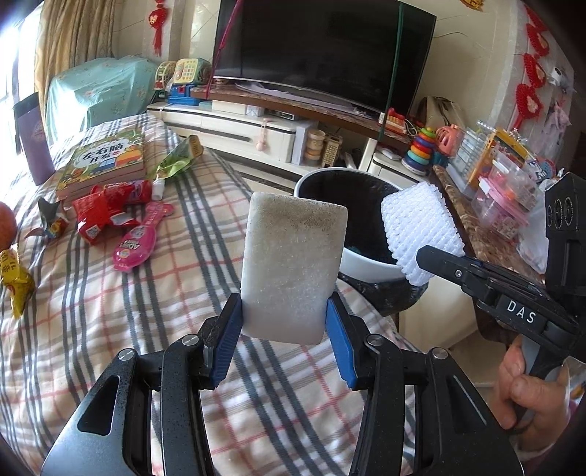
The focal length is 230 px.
(1) Distance of point (182,294) from the lens?
Solution: About 17.6 centimeters
(2) I'd like the distance from the camera to point (215,292).
Solution: About 18.3 centimeters
(3) farther from camera: point (382,273) than point (290,191)?
Solution: No
(4) the depth at point (375,64)?
Solution: About 79.3 centimeters
(5) depth of point (325,338)
Solution: About 17.1 centimeters
(6) How far is point (323,51) from me, looking through this camera?
Solution: About 86.2 centimeters
